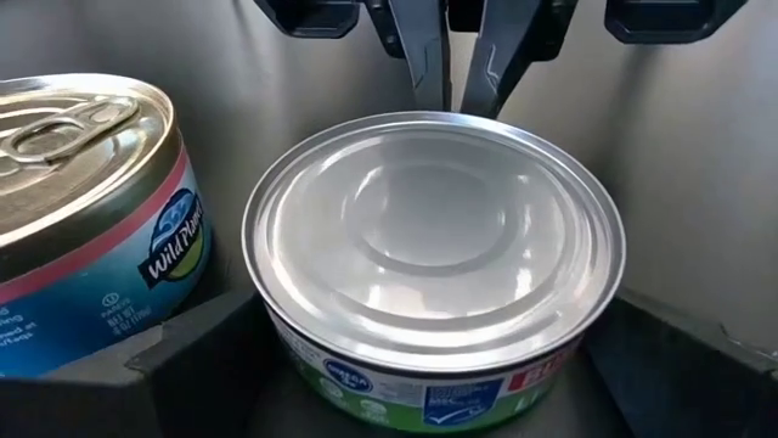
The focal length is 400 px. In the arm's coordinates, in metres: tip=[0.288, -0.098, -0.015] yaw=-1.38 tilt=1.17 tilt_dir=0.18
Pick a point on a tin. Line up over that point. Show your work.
Tin: pixel (433, 231)
Spot straight below the gripper: (428, 291)
Offset right in the picture ≈ -0.001 m
Offset up in the picture ≈ -0.005 m (as if seen from straight overhead; perspective puts the point's pixel above the landing spot)
Picture right, in the arm's axes = (cos(yaw), sin(yaw)) = (cos(-1.38), sin(-1.38)) = (0.190, -0.982)
Picture up, in the arm's axes = (-sin(yaw), cos(yaw)) = (0.982, 0.190)
Move = offset right × picture right + offset up × picture up = -0.001 × (0.190, -0.982) + (-0.005) × (0.982, 0.190) = (-0.005, 0.000) m
Goal = tip + move = (0.288, -0.098) + (-0.005, 0.000) = (0.283, -0.098) m
Distance to move = √((-0.005)² + 0.000²) = 0.005 m
Lined up before the move (within 0.02 m)? 0.005 < 0.02, so yes
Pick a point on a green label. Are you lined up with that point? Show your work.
Green label: pixel (415, 405)
Spot straight below the gripper: (428, 291)
Offset right in the picture ≈ -0.006 m
Offset up in the picture ≈ -0.037 m
Picture right, in the arm's axes = (cos(yaw), sin(yaw)) = (cos(-1.38), sin(-1.38)) = (0.190, -0.982)
Picture up, in the arm's axes = (-sin(yaw), cos(yaw)) = (0.982, 0.190)
Move = offset right × picture right + offset up × picture up = -0.006 × (0.190, -0.982) + (-0.037) × (0.982, 0.190) = (-0.037, -0.001) m
Goal = tip + move = (0.288, -0.098) + (-0.037, -0.001) = (0.251, -0.099) m
Distance to move = √((-0.037)² + (-0.001)²) = 0.037 m
Lined up (within 0.02 m)? 0.037 ≥ 0.02, so no
